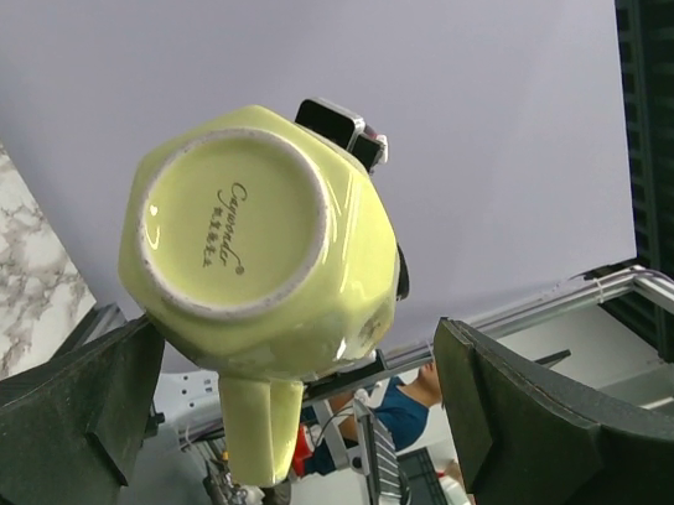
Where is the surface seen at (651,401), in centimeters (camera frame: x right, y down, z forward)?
(202.6, 96.4, 314.6)

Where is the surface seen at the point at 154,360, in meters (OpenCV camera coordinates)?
(-0.053, 0.031, 0.137)

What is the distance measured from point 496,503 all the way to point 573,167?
844mm

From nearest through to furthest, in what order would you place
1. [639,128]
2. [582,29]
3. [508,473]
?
[508,473] < [582,29] < [639,128]

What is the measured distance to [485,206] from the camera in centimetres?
85.2

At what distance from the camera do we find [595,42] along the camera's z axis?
76.3 centimetres

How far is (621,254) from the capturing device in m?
0.908

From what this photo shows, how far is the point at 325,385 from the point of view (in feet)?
2.064

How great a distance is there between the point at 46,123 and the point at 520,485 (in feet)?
2.804

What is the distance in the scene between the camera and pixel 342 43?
746 mm

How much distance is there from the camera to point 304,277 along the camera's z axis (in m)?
0.108

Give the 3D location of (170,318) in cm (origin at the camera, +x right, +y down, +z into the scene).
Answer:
(-3.9, 1.5, 11.1)

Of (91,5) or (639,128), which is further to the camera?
(639,128)

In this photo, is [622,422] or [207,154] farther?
[207,154]

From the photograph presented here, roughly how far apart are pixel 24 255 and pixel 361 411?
575 mm

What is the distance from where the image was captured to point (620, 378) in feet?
10.084

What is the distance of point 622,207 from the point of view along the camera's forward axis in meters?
0.870

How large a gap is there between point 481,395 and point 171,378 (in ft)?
1.798

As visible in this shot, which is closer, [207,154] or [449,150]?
[207,154]

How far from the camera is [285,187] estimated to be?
0.115 m

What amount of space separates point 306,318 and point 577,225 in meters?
0.883

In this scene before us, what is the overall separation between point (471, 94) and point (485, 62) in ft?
0.164

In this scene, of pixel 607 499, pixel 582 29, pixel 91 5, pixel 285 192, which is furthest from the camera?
pixel 582 29
